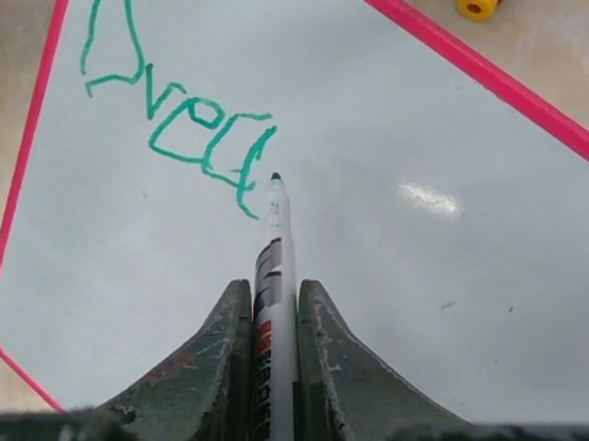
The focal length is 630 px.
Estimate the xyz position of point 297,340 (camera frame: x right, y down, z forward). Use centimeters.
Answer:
(0.1, 2.2, 11.7)

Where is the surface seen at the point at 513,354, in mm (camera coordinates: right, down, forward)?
(72, 44, 206)

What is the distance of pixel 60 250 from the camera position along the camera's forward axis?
0.997ft

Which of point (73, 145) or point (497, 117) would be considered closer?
point (497, 117)

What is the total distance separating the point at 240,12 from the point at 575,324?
147 mm

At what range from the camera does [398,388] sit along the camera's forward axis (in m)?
0.083

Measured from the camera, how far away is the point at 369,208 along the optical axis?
212mm

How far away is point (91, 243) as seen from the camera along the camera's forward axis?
0.292 m

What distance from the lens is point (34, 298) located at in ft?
1.076

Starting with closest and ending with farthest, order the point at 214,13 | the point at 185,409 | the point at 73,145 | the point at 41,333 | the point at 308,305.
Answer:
the point at 185,409 → the point at 308,305 → the point at 214,13 → the point at 73,145 → the point at 41,333

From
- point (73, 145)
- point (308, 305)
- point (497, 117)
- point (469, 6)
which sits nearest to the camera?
point (308, 305)

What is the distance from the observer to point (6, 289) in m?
0.337

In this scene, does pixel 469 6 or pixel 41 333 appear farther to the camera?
pixel 469 6

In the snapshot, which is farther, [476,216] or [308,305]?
[476,216]

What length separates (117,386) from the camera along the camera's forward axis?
1.069 ft

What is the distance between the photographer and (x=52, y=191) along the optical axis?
0.288 metres

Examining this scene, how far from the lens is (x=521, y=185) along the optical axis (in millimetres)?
188

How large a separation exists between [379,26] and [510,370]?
0.391 ft

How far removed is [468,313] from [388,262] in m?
0.031

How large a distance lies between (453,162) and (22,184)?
8.07 inches

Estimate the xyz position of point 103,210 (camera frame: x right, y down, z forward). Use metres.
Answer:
(-0.085, -0.005, 0.279)

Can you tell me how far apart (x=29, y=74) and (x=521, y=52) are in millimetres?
355

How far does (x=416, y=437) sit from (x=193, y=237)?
232 mm
